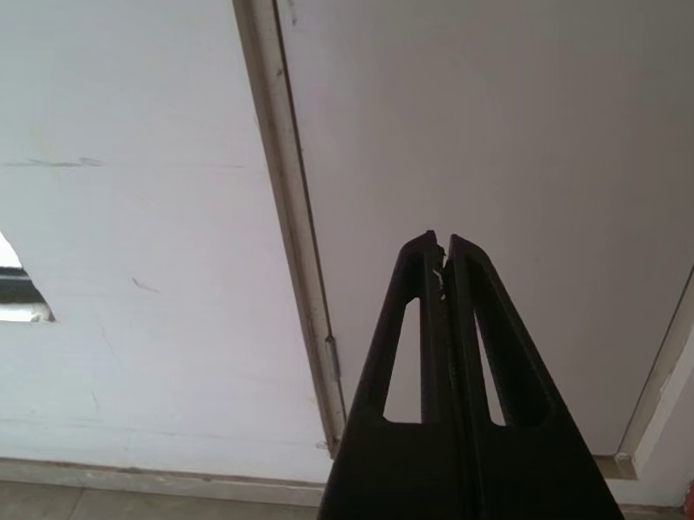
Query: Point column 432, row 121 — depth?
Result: 0.654 metres
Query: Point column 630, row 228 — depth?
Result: 0.696 metres
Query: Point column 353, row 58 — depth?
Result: 0.624 metres
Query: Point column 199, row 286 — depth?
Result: 0.852 metres
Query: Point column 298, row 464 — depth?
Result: 1.145 metres
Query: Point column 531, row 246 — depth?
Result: 0.741 metres
